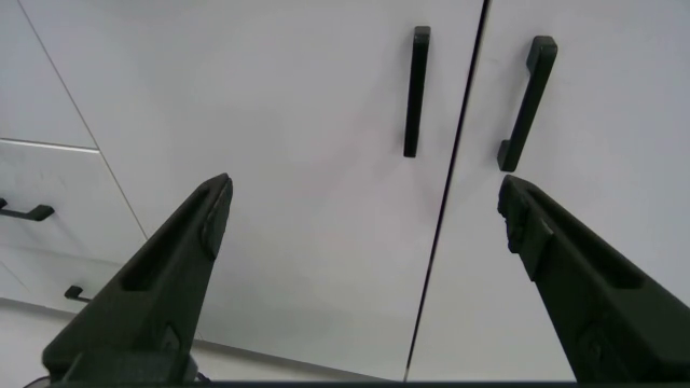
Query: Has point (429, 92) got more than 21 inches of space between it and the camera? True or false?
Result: false
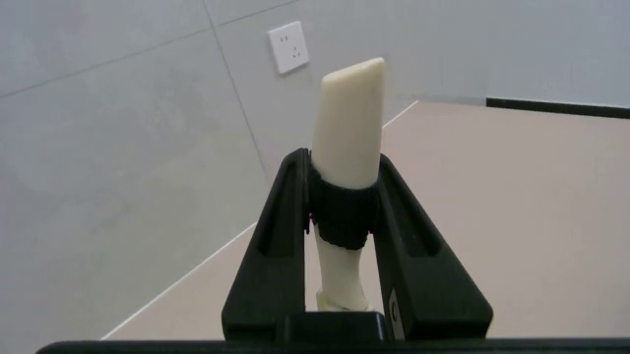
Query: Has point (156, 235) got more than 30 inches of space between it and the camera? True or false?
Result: false
